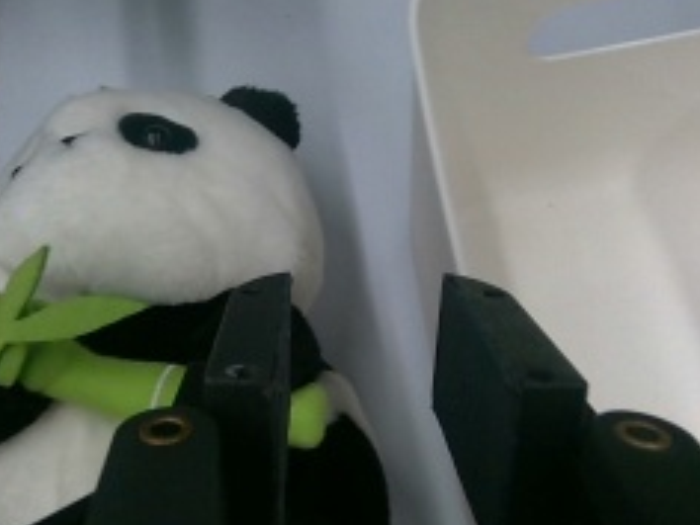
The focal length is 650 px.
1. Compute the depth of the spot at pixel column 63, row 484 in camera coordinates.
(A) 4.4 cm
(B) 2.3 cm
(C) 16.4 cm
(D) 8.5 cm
C
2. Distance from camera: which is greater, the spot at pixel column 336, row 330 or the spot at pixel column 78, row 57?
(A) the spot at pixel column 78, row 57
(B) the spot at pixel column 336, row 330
A
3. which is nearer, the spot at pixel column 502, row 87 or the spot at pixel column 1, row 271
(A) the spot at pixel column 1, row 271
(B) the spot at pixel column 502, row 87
A
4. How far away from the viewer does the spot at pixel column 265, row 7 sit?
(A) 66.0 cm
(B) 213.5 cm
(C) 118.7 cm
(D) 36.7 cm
D
